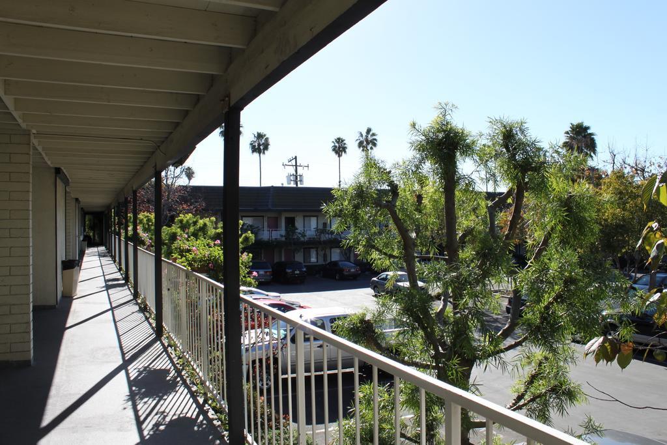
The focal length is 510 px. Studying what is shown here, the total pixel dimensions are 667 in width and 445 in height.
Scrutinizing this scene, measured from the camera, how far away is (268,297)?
11.0 metres

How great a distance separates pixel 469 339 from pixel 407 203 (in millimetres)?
1461

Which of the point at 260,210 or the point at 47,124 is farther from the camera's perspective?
the point at 260,210

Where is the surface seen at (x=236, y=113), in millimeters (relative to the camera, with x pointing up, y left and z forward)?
(718, 639, 3338)

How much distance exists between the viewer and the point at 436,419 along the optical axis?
3.59 m

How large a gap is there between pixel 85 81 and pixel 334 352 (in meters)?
4.23

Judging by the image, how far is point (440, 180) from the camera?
15.1 ft

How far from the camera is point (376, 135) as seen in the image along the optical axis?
169 ft

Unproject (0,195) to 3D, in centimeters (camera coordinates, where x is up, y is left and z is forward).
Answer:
(27, 341, 522)

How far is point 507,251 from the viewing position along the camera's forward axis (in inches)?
172

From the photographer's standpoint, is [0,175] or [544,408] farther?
[0,175]

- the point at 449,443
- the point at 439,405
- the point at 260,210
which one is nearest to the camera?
the point at 449,443

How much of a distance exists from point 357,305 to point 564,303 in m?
16.7

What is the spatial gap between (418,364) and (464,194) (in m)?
1.63

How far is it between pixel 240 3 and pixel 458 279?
2.58 meters

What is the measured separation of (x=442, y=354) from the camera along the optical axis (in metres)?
4.21

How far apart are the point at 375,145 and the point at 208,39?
47031 millimetres

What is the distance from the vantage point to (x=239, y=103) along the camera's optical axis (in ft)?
10.6

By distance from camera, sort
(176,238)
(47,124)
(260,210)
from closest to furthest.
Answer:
(47,124) → (176,238) → (260,210)

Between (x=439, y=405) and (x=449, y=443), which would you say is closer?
(x=449, y=443)

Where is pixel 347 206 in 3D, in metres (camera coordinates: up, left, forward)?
(0.15, -0.13, 4.72)

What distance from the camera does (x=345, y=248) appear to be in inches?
192

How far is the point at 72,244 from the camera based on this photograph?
1491cm
